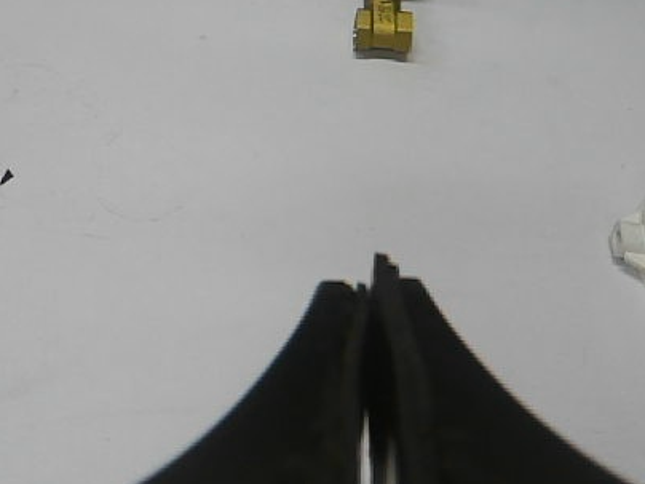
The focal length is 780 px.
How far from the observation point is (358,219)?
1.279 feet

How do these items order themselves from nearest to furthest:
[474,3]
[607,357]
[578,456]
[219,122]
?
[578,456]
[607,357]
[219,122]
[474,3]

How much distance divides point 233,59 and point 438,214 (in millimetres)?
153

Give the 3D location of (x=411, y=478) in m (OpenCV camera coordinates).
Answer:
(0.008, 0.021, 0.073)

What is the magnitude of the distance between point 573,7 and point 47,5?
33.0 centimetres

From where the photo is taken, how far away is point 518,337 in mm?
358

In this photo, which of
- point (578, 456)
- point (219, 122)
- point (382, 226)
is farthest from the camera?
point (219, 122)

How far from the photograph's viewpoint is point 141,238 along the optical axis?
375 mm

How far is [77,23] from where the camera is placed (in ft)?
1.49

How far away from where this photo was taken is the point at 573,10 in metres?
0.49

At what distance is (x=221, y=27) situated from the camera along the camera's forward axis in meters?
0.46

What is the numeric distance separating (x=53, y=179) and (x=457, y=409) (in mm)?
344

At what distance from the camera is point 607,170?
41.8 centimetres

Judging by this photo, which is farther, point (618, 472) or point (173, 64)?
point (173, 64)

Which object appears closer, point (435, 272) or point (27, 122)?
point (435, 272)

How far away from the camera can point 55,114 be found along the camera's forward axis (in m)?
0.41

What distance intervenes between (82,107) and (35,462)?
0.18 metres

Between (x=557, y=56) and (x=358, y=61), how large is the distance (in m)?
0.13

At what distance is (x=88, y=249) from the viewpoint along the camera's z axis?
0.37 metres

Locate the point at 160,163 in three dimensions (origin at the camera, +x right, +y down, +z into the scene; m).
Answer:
(-0.082, -0.040, 0.401)

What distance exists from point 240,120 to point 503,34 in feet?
0.59

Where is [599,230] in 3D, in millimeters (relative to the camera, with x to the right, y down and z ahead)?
(141, -5, 395)

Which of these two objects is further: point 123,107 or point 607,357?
point 123,107
